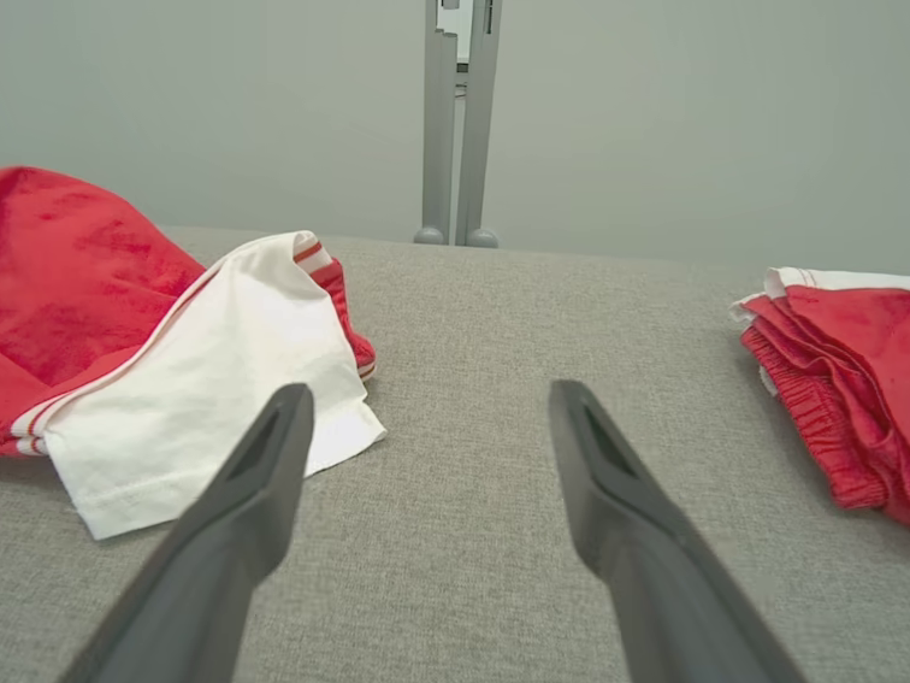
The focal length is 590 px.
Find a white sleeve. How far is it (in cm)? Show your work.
Location: (205, 402)
Opposite edges: (20, 442), (345, 337)
Span in the image = sqrt((345 - 20)**2 + (442 - 337)**2) = 342 px
Actual span ~ 13.5 cm
Depth = focal length * actual span / span in the image = 590 * 13.5 / 342 = 23.3 cm
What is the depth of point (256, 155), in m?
0.752
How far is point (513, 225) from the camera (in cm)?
77.0
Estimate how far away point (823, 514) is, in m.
0.244
